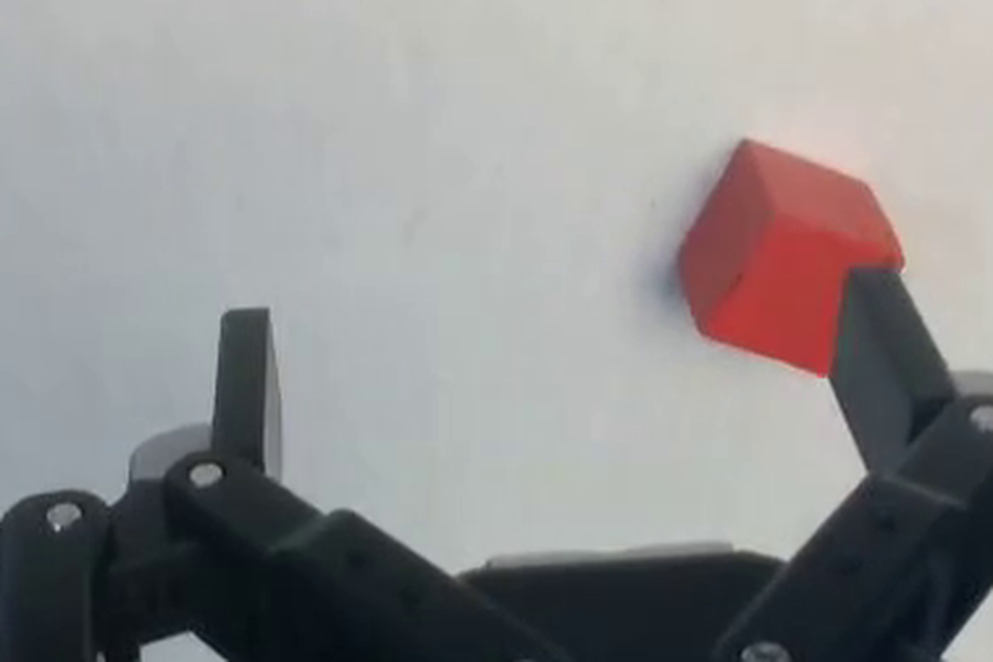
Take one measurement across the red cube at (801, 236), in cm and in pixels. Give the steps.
Actual size ≈ 6.7 cm
Edge pixels: (740, 347), (837, 172)
Size in pixels = sqrt((837 - 740)^2 + (347 - 172)^2) = 200 px
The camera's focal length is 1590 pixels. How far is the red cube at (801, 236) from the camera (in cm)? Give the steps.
Depth = focal length * actual size / size in pixels = 1590 * 6.7 / 200 = 53.3 cm
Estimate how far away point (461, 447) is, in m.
0.613
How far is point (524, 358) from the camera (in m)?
0.587
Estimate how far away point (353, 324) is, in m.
0.578
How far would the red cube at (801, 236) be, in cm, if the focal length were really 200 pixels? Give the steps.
Depth = focal length * actual size / size in pixels = 200 * 6.7 / 200 = 6.7 cm
